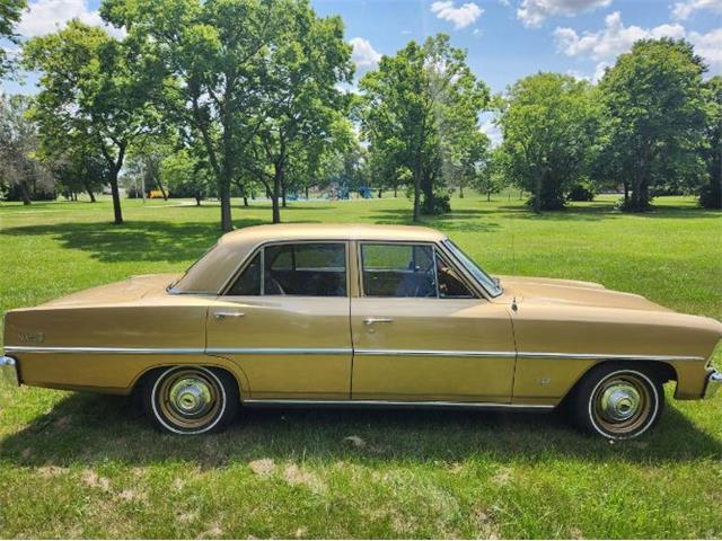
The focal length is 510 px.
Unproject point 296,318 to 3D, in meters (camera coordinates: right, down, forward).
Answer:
(-0.48, 0.36, 3.75)

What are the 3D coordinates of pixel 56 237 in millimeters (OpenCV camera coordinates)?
(-11856, -1298, 19766)

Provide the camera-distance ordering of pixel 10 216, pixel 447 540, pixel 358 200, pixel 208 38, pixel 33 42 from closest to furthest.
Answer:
pixel 447 540 → pixel 208 38 → pixel 33 42 → pixel 10 216 → pixel 358 200

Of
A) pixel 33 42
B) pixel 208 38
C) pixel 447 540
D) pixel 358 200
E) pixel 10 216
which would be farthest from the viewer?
pixel 358 200

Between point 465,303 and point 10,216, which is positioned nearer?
point 465,303

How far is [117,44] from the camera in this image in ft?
61.5

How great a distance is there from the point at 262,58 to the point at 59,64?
32.0 feet

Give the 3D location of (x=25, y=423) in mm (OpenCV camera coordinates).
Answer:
(-2775, 1264, 4191)

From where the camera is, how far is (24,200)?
49781mm

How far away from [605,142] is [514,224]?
15741 millimetres

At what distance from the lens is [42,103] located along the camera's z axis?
2267 centimetres

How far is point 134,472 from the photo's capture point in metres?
3.46

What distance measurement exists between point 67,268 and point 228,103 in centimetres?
1061

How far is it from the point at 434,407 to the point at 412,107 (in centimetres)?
2800

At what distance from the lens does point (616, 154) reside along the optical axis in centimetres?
3747

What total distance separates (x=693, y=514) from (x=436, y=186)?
38733mm

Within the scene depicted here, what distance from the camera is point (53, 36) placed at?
22.8m

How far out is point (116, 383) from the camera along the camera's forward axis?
150 inches

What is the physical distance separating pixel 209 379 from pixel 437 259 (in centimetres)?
199

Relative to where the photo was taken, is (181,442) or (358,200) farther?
(358,200)

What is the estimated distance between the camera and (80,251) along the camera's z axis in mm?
15625

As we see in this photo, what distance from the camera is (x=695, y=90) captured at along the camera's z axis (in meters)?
36.6

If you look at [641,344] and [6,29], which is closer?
[641,344]
